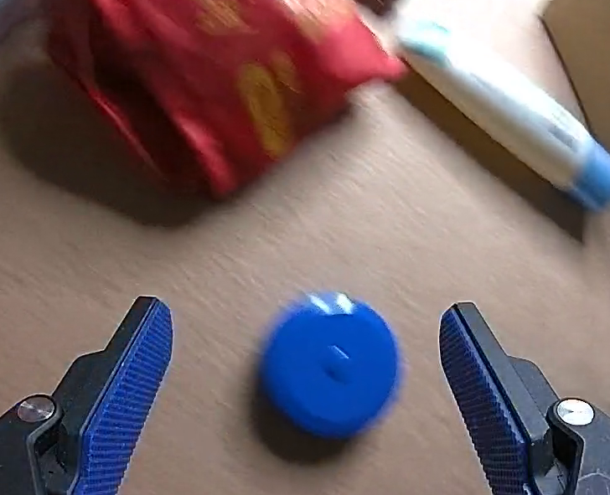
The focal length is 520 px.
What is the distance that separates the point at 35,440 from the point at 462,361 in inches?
3.14

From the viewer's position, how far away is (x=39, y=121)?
0.589ft

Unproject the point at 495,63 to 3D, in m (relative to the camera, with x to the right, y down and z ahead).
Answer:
(0.101, -0.095, 0.248)

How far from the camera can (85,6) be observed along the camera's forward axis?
157mm

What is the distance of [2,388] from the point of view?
0.150 meters

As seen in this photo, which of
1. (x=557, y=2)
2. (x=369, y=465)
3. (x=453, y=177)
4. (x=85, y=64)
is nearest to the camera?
(x=85, y=64)

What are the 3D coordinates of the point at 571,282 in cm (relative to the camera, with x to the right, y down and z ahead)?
(14.5, 2.3, 25.8)

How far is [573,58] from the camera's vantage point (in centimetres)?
31.0

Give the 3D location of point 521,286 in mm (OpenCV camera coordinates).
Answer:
(107, 22, 244)

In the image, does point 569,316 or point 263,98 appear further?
point 569,316

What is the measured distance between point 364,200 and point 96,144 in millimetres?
114

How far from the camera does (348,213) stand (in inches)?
8.61

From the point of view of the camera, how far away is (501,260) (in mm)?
243

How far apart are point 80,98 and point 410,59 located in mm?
160

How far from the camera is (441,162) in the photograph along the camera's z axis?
9.74 inches

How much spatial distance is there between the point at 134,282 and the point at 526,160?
0.667 ft

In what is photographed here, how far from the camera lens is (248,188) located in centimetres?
20.5

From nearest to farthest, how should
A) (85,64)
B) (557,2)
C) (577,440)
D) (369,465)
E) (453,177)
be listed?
(577,440) → (85,64) → (369,465) → (453,177) → (557,2)

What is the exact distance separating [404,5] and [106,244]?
21.5 centimetres

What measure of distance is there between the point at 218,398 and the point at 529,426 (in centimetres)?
12.4

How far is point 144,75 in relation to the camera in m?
0.165

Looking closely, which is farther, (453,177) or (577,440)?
(453,177)

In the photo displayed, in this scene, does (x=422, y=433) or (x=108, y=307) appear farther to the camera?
(x=422, y=433)
